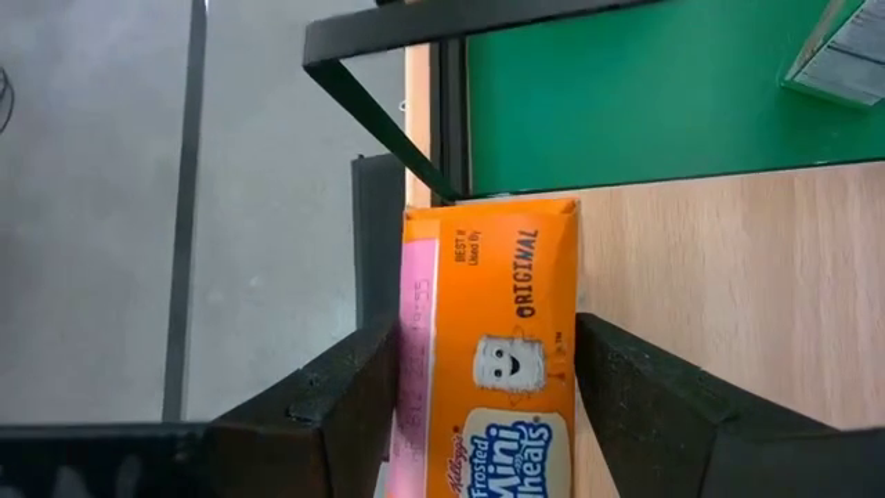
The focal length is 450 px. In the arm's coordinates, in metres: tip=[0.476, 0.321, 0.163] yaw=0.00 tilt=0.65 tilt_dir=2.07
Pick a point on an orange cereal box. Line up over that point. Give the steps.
Orange cereal box: pixel (484, 419)
Where the gripper would land: (487, 331)
Gap right in the picture ≈ 0.005 m
Gap up in the picture ≈ -0.018 m
Picture right, in the arm's axes = (cos(yaw), sin(yaw)) = (cos(0.00), sin(0.00)) = (1.000, 0.000)
Picture up, in the arm's axes = (-sin(yaw), cos(yaw)) = (0.000, 1.000)
Move = gap right * picture right + gap up * picture up = 0.005 * (1.000, 0.000) + (-0.018) * (0.000, 1.000) = (0.005, -0.018) m
Target = tip + move = (0.476, 0.321) + (0.005, -0.018) = (0.481, 0.303) m
Length of the move = sqrt(0.005^2 + (-0.018)^2) = 0.019 m
Lined up already (within 0.02 m)? 0.019 < 0.02, so yes
